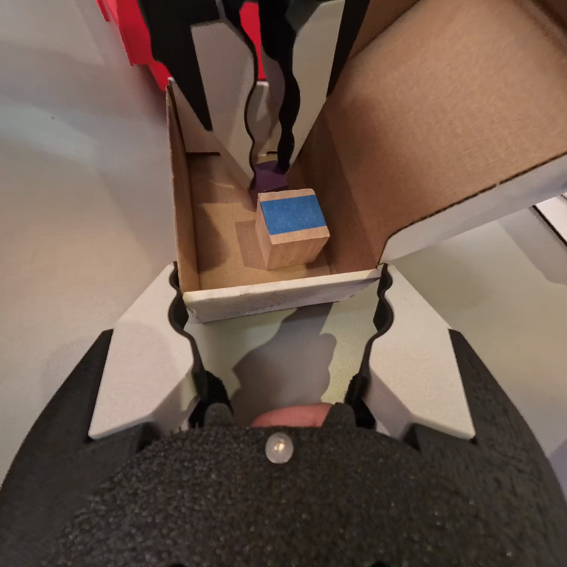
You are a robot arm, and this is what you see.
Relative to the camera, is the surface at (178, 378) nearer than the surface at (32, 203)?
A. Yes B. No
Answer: A. Yes
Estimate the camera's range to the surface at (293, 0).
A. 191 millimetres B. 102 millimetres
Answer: B. 102 millimetres
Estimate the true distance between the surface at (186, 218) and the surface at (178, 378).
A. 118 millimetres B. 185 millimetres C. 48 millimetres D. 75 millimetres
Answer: A. 118 millimetres
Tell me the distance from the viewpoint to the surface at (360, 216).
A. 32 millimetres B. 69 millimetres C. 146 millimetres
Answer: C. 146 millimetres
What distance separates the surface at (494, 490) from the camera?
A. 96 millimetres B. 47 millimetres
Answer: B. 47 millimetres
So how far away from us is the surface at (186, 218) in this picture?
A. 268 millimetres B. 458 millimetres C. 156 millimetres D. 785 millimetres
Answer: C. 156 millimetres
